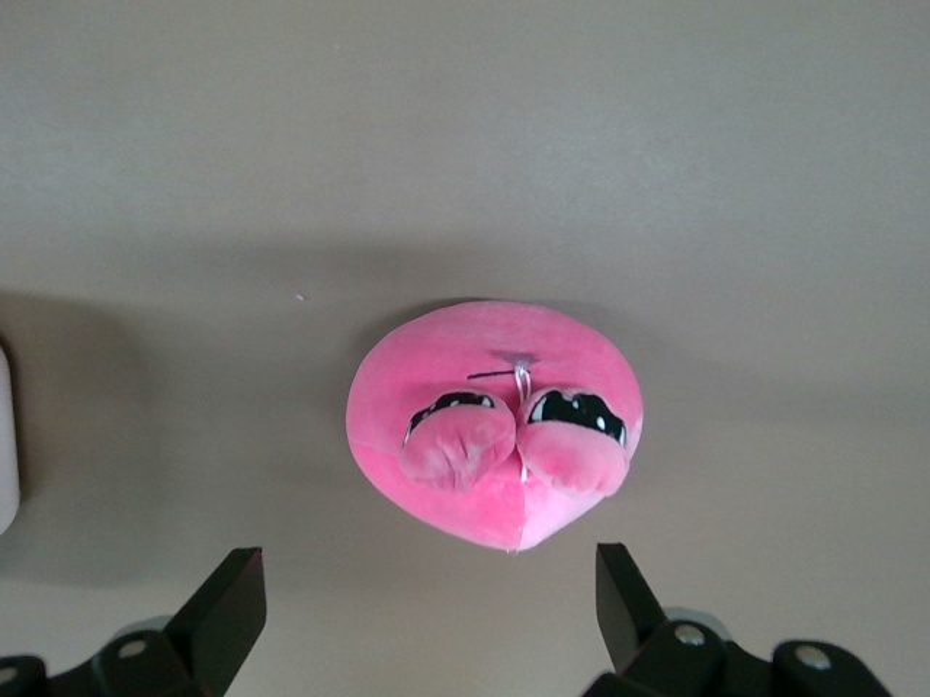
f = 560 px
[request] How far should the fingers shift up or down, in the wrist frame, to be in line with the toy located at (496, 413), in centimetres? No need to be exact. Answer in JSON. Count down as positive.
[reply] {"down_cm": -2}
[request] is the toy located at (496, 413) left of the jaws
Answer in JSON.
[reply] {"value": false}
[request] What is the remaining forward travel for the fingers to reach the toy located at (496, 413), in centimetres? No need to be exact. Answer in JSON.
[reply] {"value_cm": 9}
